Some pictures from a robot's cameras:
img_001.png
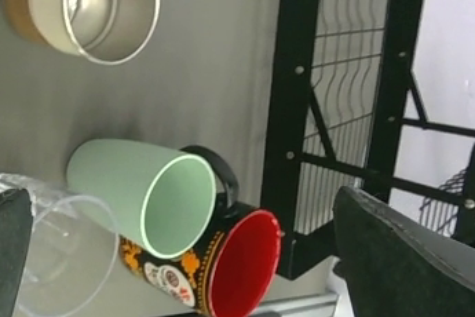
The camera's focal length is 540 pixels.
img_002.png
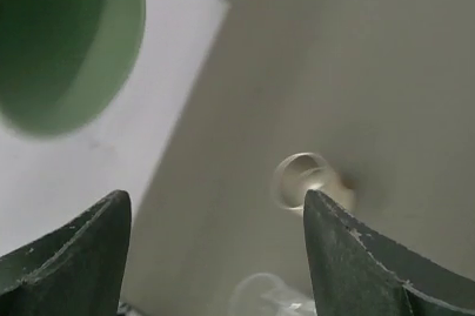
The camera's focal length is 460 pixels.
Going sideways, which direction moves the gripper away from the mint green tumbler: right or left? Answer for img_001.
right
